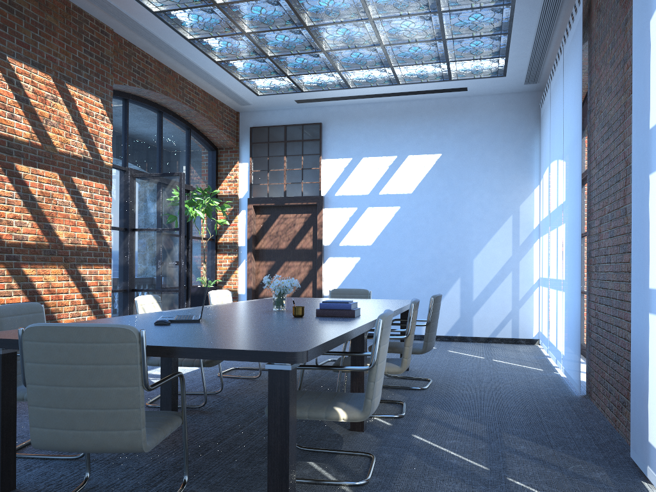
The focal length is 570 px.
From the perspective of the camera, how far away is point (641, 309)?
3231 millimetres

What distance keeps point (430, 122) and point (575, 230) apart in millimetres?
4431

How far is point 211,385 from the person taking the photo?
18.4 feet

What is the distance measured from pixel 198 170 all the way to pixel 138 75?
2.64 m

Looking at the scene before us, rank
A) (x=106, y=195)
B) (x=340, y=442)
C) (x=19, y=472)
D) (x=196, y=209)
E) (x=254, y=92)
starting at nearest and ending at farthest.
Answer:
(x=19, y=472), (x=340, y=442), (x=106, y=195), (x=196, y=209), (x=254, y=92)

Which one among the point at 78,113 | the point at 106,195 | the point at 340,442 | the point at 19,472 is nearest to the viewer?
the point at 19,472

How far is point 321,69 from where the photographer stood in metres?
8.09

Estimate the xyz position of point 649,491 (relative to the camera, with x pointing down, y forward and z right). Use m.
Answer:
(1.17, 3.00, 1.70)

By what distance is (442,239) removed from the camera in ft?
30.6

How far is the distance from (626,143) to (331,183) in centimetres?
628

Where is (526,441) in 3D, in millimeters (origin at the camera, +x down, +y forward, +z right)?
(1174, 3867, 1355)

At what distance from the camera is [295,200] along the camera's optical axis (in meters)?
9.90

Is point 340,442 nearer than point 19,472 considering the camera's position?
No

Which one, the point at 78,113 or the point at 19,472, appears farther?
the point at 78,113

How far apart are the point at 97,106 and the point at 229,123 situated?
3.65 meters

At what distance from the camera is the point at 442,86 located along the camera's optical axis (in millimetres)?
8768

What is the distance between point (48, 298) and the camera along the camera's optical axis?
5.77m

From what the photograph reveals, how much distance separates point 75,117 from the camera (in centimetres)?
613

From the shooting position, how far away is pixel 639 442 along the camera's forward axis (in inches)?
129

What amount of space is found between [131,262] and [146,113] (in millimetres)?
2240

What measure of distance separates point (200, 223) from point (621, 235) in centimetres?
728

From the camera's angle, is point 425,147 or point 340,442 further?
point 425,147

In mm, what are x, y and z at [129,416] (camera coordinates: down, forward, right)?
(631, 2421, -846)
